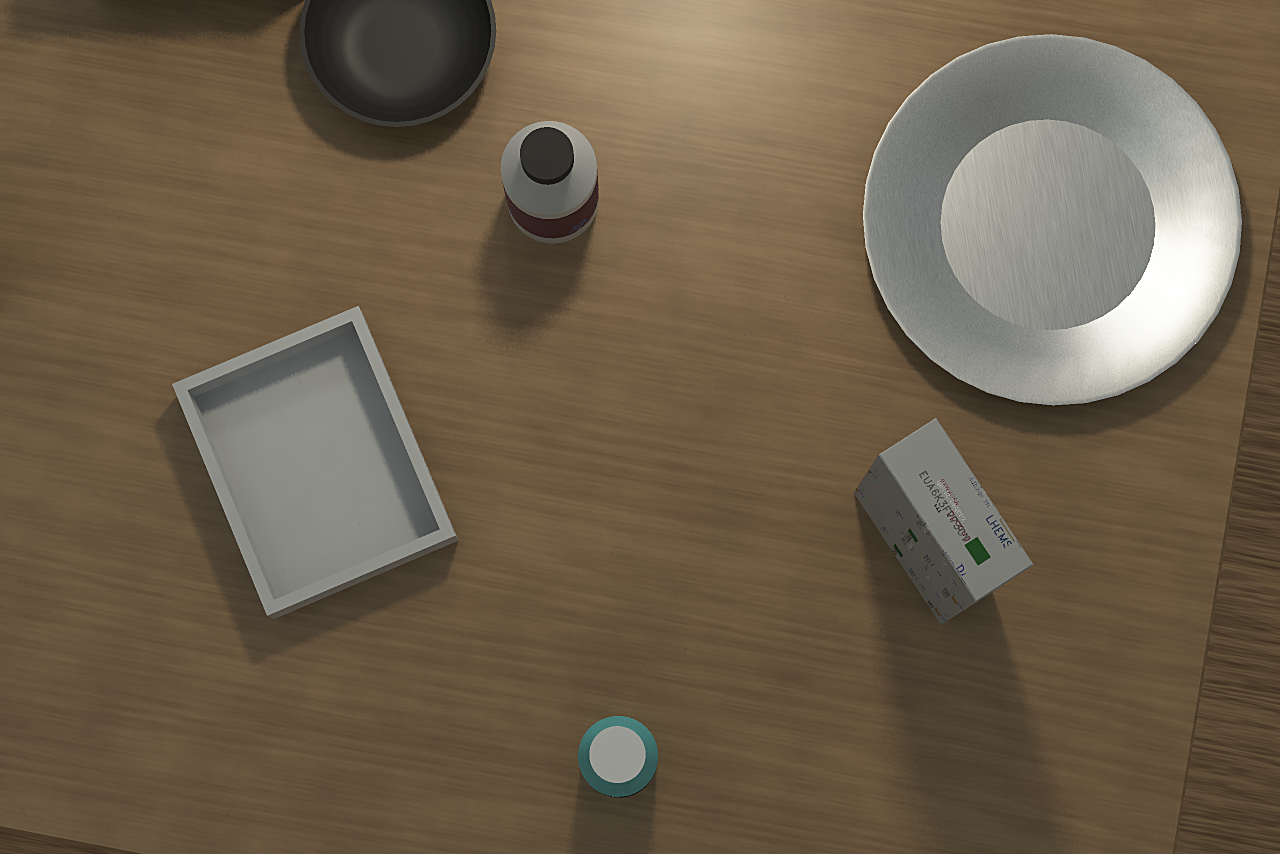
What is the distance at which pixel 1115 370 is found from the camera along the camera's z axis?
160.0cm

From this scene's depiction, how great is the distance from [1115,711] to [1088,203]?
302mm

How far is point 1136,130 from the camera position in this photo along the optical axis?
1.629 m

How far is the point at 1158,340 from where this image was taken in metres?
1.604

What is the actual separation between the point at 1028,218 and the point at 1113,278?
2.43 inches

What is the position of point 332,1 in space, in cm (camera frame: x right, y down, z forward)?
(-18.4, -25.5, 163.5)

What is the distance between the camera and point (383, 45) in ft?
5.385

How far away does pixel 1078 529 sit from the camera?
160.4 centimetres

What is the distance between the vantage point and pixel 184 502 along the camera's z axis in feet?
5.270

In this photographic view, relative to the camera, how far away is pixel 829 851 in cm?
157.7

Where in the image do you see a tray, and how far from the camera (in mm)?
(314, 462), 1607 mm

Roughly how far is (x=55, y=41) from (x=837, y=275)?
492 mm

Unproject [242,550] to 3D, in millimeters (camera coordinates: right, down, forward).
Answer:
(-229, 71, 1574)

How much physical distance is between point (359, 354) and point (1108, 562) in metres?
0.458

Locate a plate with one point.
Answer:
[1052, 219]

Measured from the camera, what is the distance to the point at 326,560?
1.598 meters
